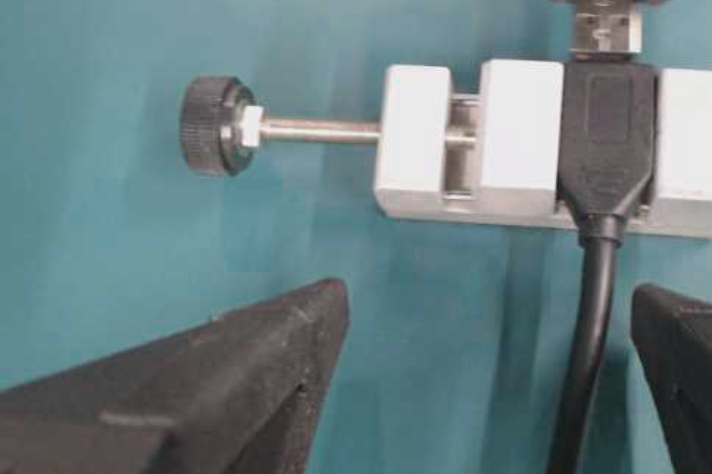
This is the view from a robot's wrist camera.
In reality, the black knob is 1.0 centimeters wide.
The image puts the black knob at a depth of 17.3 centimeters.
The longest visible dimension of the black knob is 1.9 centimeters.
